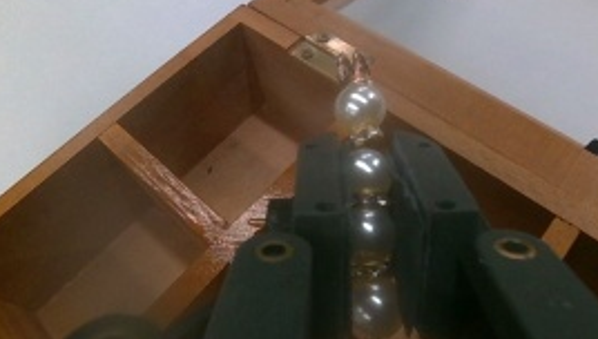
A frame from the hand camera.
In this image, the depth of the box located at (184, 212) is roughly 13.7 cm.
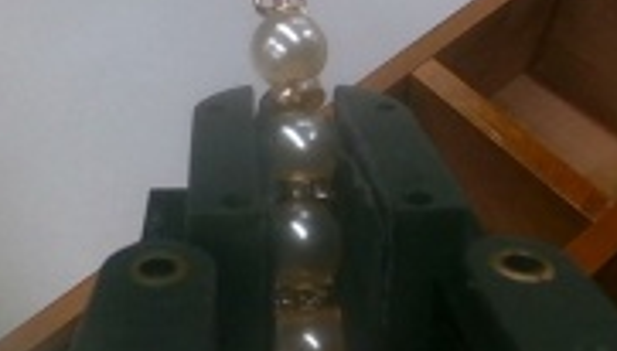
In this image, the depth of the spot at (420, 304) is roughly 7.8 cm.
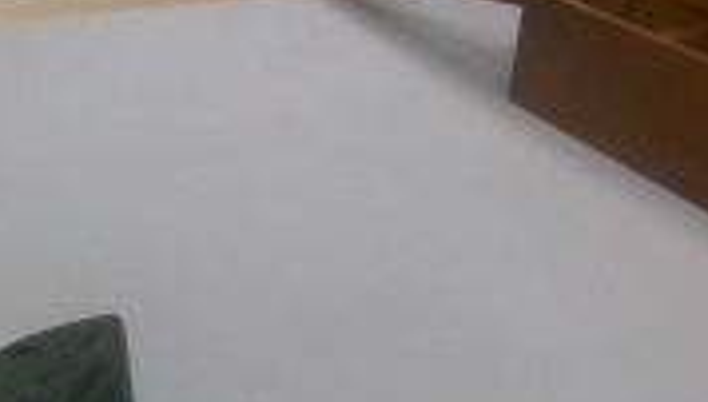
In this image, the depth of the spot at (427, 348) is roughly 23.3 cm.
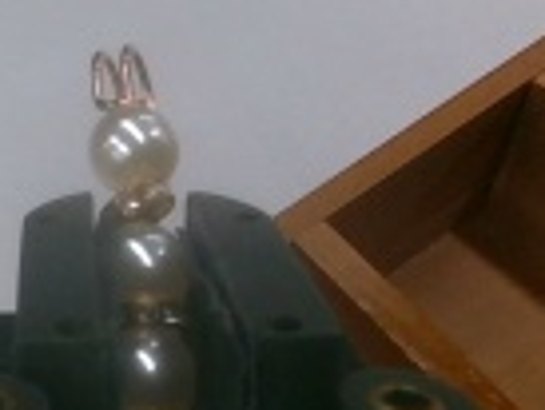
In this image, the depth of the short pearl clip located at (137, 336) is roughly 9.2 cm.
